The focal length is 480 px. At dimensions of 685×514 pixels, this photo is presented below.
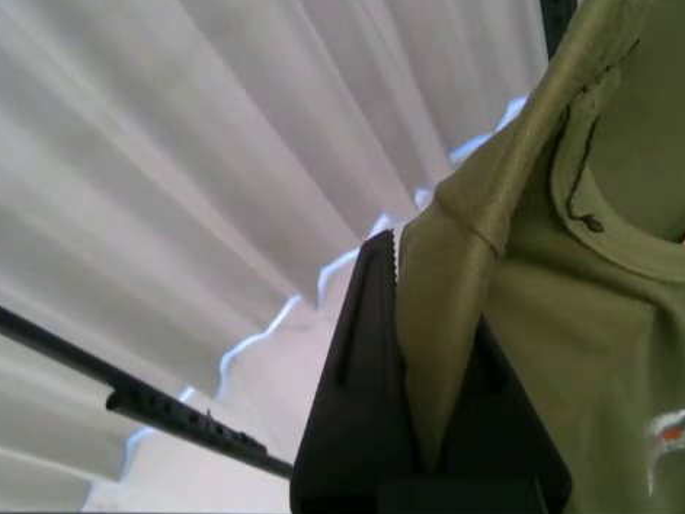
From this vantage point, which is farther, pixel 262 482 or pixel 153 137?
pixel 262 482

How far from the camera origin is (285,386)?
4.482 ft

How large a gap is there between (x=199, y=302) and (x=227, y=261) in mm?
145

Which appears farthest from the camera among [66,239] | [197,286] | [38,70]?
[197,286]

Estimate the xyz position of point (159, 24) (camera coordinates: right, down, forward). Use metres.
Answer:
(-0.354, -0.451, 0.926)

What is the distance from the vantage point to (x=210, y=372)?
1447 millimetres

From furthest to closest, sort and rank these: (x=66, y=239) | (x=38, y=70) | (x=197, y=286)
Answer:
1. (x=197, y=286)
2. (x=66, y=239)
3. (x=38, y=70)

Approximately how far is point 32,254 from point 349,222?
2.686ft

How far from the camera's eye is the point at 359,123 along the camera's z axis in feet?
4.072

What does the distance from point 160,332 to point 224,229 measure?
33.9 cm

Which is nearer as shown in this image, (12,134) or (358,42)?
(12,134)

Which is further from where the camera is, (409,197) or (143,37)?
(409,197)

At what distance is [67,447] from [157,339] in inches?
16.25

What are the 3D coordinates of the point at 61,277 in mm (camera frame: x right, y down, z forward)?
(-628, 46, 1076)

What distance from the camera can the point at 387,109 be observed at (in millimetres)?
1286

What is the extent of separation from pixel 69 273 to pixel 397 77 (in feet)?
3.035

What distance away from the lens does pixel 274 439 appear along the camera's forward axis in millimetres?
1285

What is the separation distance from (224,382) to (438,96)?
3.523 ft

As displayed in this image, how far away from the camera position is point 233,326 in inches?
57.39

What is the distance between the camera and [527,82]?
1508 millimetres

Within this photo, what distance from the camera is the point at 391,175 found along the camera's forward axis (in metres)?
1.374

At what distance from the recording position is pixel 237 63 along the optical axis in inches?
40.65

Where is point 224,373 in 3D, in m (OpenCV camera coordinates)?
(-0.367, 0.366, 1.493)
